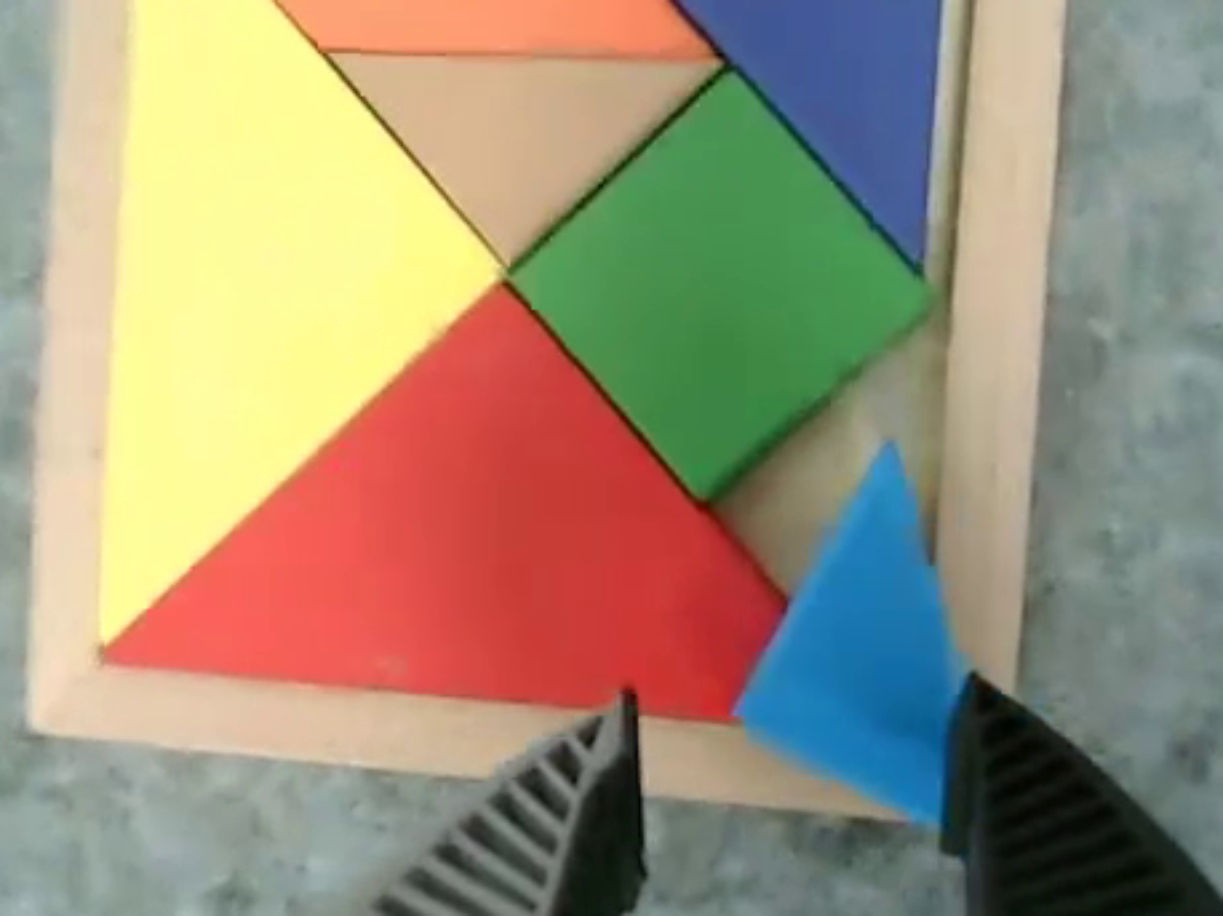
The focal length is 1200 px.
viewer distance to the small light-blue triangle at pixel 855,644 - 147 millimeters
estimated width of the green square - 38 millimeters
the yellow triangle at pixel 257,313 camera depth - 162 millimeters
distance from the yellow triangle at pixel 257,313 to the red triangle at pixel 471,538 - 42 millimeters
